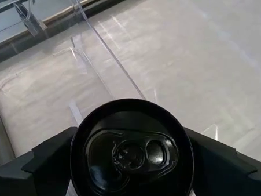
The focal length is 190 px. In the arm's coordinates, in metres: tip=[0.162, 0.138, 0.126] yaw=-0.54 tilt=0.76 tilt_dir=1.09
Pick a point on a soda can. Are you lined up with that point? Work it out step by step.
Soda can: at (132, 151)
Going straight down, the gripper lands at: (130, 136)
Offset right in the image ≈ 0.000 m
Offset up in the image ≈ -0.012 m
Image right, in the arm's axes = (cos(yaw), sin(yaw)) = (cos(-0.54), sin(-0.54)) = (0.858, -0.514)
Image up, in the arm's axes = (-sin(yaw), cos(yaw)) = (0.514, 0.858)
Move = offset right × image right + offset up × image up = 0.000 × (0.858, -0.514) + (-0.012) × (0.514, 0.858) = (-0.006, -0.010) m
Goal = tip + move = (0.162, 0.138) + (-0.006, -0.010) = (0.156, 0.128) m
Length of the move = √((-0.006)² + (-0.010)²) = 0.012 m
Lined up (within 0.02 m)? 0.012 < 0.02, so yes
